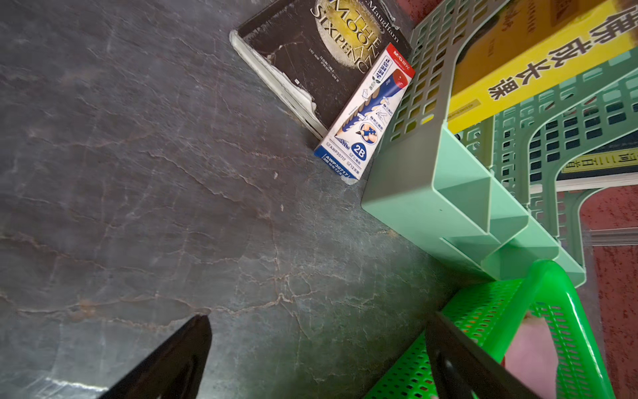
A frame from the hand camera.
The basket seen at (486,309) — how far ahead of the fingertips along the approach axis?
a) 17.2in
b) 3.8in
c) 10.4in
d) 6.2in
b) 3.8in
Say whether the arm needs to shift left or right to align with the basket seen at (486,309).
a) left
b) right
b) right
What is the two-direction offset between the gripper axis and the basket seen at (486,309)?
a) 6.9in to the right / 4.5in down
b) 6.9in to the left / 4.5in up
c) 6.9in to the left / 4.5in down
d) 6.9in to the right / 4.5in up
a) 6.9in to the right / 4.5in down
